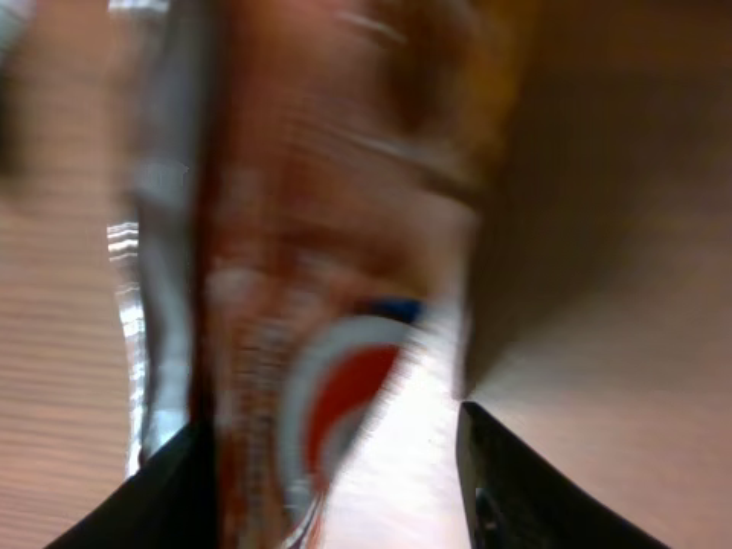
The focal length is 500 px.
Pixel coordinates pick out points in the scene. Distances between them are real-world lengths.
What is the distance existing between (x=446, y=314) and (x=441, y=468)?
4.0 cm

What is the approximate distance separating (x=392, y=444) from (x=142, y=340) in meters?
0.06

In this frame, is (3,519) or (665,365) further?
(3,519)

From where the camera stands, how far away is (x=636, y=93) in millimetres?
80

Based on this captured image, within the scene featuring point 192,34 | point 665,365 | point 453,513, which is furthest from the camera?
point 453,513

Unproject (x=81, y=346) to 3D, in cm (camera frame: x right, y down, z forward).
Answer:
(-6.5, 1.7, 10.8)

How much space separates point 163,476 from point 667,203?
0.09 metres

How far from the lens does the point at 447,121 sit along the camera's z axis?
0.08m

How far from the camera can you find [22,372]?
11.2cm

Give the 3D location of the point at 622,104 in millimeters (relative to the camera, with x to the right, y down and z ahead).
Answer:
(40, -27, 80)

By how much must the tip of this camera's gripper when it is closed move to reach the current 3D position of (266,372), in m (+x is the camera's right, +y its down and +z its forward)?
(-0.011, -0.015, 0.000)

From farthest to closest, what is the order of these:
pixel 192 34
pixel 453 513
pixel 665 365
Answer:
pixel 453 513 → pixel 665 365 → pixel 192 34

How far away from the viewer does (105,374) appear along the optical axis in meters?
0.11

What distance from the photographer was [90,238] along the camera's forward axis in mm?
96

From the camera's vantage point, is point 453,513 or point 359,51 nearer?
point 359,51

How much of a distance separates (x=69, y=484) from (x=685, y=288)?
0.15 metres

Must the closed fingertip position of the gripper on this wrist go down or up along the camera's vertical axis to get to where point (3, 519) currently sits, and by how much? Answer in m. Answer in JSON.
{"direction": "down", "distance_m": 0.038}

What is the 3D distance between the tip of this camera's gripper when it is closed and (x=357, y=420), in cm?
1.5

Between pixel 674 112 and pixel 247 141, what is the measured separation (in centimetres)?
6.9

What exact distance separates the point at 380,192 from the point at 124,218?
1.97 inches

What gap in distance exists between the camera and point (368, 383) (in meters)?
0.10

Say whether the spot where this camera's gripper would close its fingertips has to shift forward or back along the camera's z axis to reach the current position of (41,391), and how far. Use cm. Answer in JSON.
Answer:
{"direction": "forward", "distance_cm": 2.0}

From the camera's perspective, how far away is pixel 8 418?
119 millimetres

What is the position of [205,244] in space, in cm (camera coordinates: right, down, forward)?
(-3.0, -0.5, 8.9)

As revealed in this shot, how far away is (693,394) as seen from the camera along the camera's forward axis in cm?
10.2

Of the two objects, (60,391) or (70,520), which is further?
(70,520)

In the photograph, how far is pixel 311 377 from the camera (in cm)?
9.8
